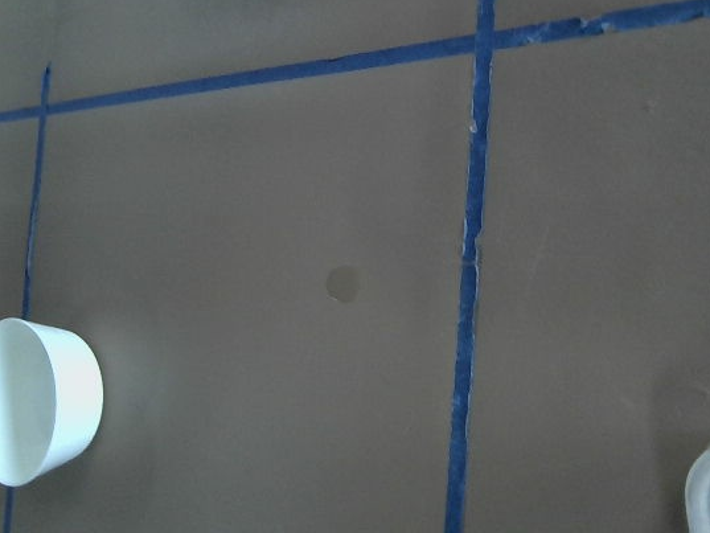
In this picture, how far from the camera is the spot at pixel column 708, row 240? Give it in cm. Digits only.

25.9

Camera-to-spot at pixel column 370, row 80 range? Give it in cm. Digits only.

35.3

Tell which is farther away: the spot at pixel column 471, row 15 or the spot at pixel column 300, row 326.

spot at pixel column 300, row 326

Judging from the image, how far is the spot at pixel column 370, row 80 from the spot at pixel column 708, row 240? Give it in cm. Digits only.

19.6

